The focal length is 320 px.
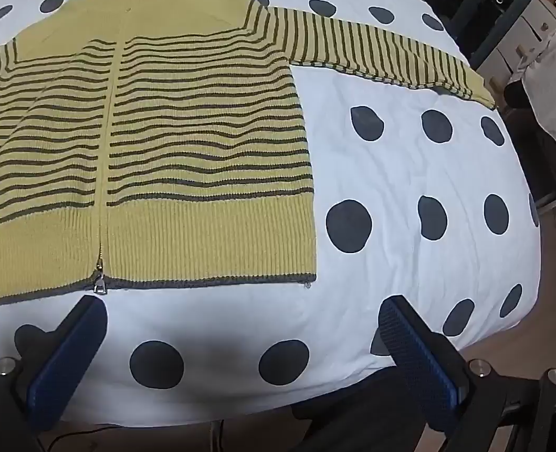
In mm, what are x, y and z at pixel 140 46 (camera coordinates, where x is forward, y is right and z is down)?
(386, -196, -261)

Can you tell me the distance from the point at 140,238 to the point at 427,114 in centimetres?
50.0

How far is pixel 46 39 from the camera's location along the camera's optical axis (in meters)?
0.371

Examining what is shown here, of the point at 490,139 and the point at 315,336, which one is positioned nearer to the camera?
the point at 315,336

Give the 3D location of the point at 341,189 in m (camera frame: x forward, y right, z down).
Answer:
(0.418, 0.084, -0.047)

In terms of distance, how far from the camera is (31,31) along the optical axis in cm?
37.1

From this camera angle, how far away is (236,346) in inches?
13.44

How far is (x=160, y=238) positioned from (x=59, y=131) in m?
0.200

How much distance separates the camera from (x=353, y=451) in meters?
0.305

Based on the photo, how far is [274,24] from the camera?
452 millimetres

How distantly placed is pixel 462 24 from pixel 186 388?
6.398 ft

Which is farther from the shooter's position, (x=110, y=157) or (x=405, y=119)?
(x=405, y=119)

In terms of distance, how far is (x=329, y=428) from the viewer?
13.49 inches

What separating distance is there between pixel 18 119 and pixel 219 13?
0.360 metres

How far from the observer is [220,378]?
0.340 metres

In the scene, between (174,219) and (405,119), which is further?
(405,119)

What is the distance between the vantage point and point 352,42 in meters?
0.488

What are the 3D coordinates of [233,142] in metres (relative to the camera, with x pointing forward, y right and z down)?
(0.362, -0.050, -0.097)

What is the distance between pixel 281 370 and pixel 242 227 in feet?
0.574

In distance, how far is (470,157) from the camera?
49.3cm

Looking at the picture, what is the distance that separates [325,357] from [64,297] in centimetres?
31.4
